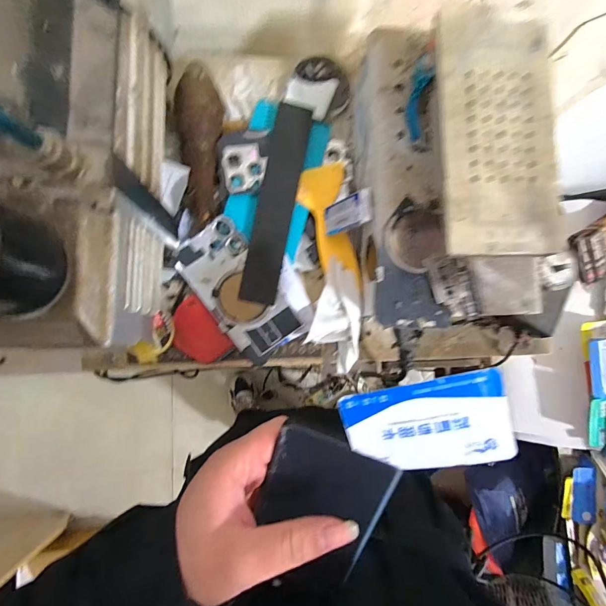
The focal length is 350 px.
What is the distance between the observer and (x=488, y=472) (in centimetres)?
90.4

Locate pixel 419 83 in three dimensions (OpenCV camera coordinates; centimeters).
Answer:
(8.9, -16.6, 26.7)

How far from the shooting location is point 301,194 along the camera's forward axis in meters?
0.33

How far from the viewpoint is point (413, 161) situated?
0.913ft

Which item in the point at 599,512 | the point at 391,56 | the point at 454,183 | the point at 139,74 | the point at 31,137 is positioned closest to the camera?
the point at 31,137

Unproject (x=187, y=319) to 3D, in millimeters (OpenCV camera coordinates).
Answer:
(-106, 16, 329)

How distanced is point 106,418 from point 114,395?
9.0cm

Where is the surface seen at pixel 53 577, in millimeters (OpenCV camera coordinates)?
(-143, 158, 202)

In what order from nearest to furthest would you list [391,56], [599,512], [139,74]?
[139,74] → [391,56] → [599,512]

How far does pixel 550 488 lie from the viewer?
0.90m

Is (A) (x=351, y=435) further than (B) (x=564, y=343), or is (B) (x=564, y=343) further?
(B) (x=564, y=343)

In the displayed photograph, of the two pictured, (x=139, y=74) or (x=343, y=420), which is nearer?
(x=343, y=420)

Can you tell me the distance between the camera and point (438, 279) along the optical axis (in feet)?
0.88

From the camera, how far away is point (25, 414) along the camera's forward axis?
1290 mm

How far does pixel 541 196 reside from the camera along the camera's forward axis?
226mm

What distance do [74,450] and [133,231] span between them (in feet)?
4.59

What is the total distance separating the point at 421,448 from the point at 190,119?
1.049 ft

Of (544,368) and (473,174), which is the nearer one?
(473,174)

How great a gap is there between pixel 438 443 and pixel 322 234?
0.21m

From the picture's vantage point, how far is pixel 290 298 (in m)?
0.33

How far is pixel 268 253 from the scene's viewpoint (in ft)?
1.06

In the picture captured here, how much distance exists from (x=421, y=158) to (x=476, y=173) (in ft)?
0.21

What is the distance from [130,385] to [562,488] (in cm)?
143.4
